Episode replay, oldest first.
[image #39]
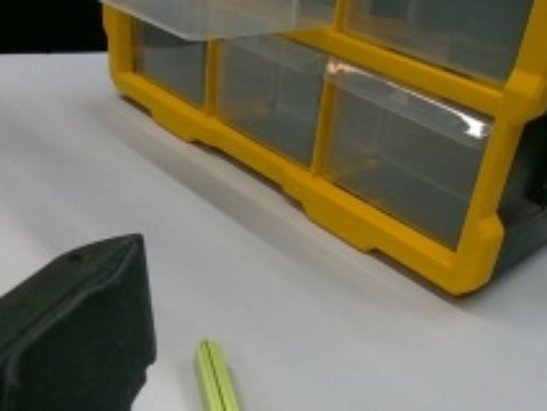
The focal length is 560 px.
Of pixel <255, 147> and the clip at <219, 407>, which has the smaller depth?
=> clip at <219, 407>
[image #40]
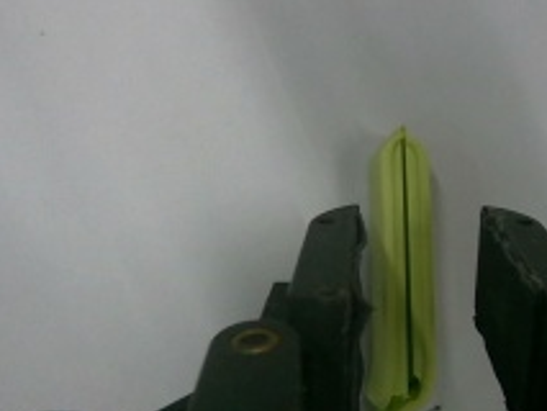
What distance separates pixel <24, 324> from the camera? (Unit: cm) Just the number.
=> 12.0
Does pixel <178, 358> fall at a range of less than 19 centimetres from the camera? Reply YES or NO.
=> YES.
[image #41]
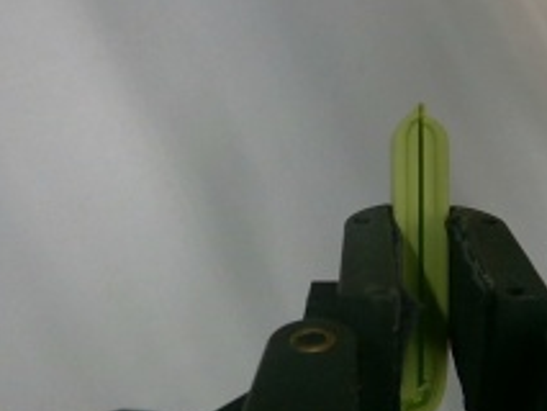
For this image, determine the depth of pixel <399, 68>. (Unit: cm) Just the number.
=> 17.8
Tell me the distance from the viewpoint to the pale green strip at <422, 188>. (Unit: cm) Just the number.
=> 8.1
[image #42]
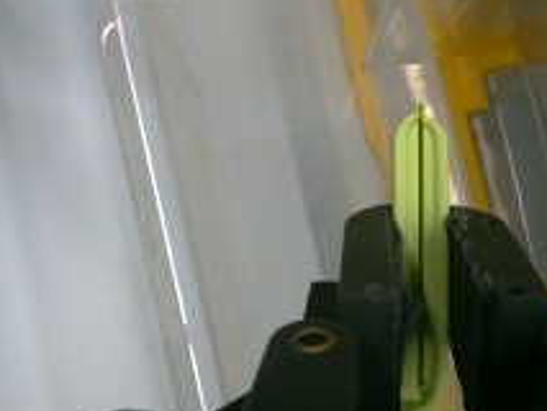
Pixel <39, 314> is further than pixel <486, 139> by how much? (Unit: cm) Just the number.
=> 10.0
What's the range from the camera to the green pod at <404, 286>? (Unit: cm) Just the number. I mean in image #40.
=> 10.5
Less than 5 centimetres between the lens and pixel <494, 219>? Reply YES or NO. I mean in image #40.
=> NO.
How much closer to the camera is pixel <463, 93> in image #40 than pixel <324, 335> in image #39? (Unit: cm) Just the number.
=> 14.8
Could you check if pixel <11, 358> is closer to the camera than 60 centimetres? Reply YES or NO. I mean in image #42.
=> YES.
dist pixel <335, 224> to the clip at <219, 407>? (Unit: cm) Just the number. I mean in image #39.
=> 16.5
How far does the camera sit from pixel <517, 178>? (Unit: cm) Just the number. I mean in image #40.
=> 12.5
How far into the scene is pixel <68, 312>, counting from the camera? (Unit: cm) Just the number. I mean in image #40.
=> 12.1
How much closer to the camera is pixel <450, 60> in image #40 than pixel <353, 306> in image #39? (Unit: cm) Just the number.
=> 16.8
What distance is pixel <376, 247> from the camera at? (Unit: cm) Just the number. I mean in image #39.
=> 34.9
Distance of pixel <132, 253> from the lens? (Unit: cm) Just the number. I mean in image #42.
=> 32.7
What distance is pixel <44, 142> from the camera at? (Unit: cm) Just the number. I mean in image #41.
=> 17.6
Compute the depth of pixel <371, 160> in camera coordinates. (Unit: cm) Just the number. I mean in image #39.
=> 34.1
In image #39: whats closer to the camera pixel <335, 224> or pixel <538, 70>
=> pixel <538, 70>
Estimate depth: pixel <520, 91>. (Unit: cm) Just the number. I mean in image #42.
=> 22.0
